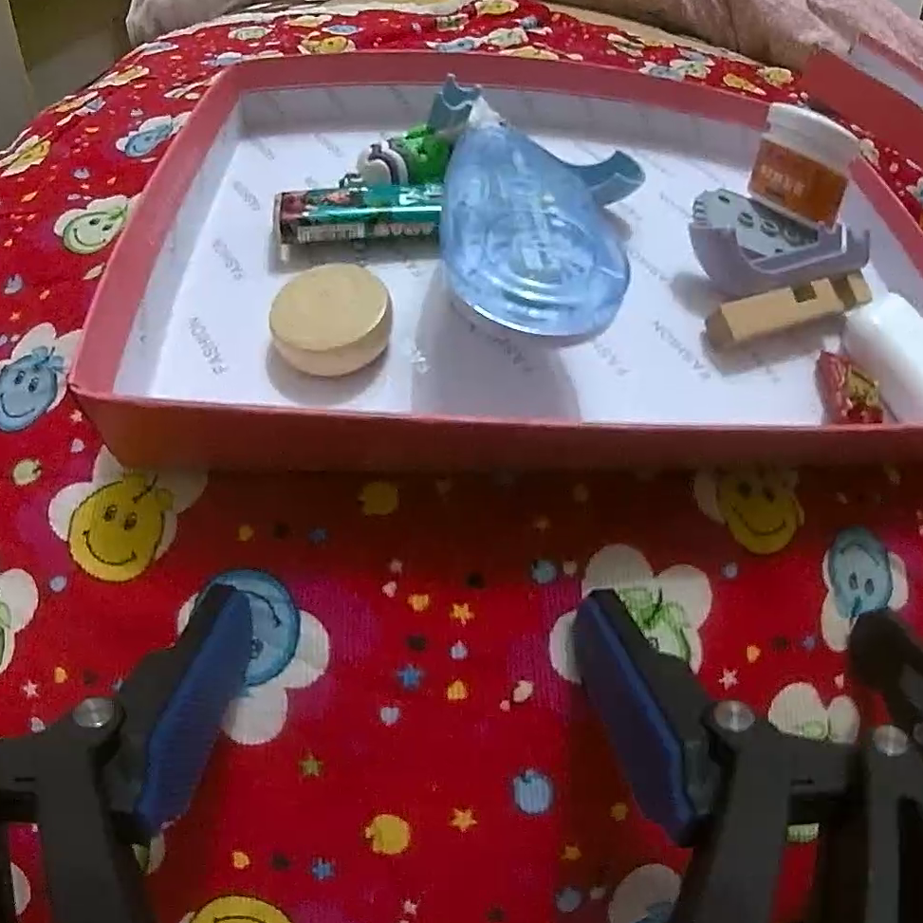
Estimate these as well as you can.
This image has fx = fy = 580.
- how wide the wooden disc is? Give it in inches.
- ~1.2 in
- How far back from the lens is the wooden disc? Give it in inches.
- ~5.4 in
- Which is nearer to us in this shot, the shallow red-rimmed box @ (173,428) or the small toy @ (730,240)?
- the shallow red-rimmed box
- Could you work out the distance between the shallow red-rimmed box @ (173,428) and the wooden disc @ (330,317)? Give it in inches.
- ~1.9 in
